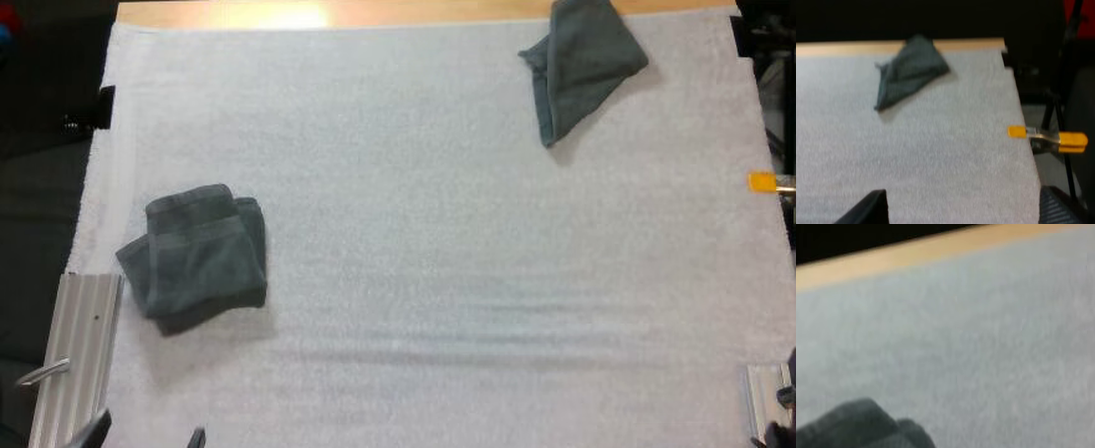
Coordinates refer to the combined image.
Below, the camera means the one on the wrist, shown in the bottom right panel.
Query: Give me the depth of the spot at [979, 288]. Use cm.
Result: About 76 cm from the camera.
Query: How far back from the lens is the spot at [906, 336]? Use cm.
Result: About 72 cm from the camera.
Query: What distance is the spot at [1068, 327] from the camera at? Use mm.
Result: I'd say 688 mm.
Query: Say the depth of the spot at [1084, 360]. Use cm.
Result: That's 64 cm.
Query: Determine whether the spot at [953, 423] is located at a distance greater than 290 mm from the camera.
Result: yes
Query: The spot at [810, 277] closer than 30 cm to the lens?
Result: no
